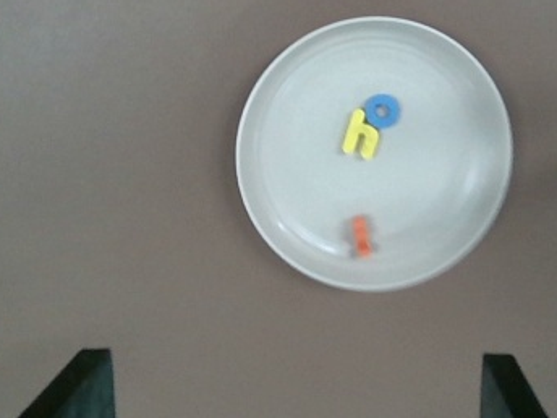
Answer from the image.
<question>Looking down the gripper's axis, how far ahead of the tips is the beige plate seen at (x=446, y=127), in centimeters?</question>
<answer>The beige plate seen at (x=446, y=127): 30.8 cm.</answer>
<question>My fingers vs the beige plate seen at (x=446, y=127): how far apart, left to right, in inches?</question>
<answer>It's 3.5 in right.</answer>
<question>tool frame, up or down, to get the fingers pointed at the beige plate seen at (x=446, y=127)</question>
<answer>Move the gripper up.</answer>
